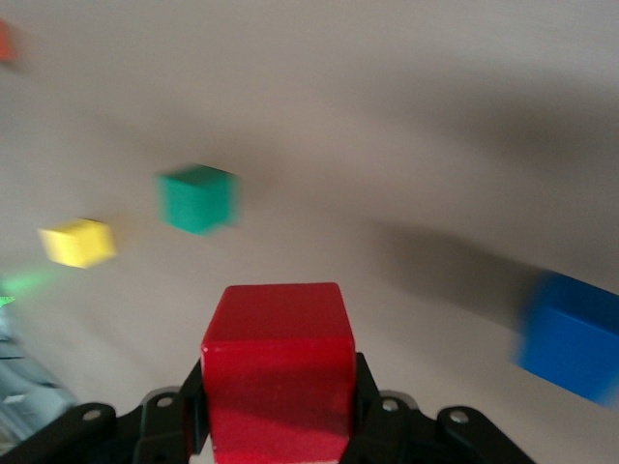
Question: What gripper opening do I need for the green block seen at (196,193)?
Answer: approximately 6.7 centimetres

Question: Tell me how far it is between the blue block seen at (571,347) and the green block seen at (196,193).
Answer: approximately 29.2 centimetres

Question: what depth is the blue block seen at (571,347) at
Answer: approximately 21.1 centimetres

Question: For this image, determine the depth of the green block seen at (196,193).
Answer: approximately 32.8 centimetres

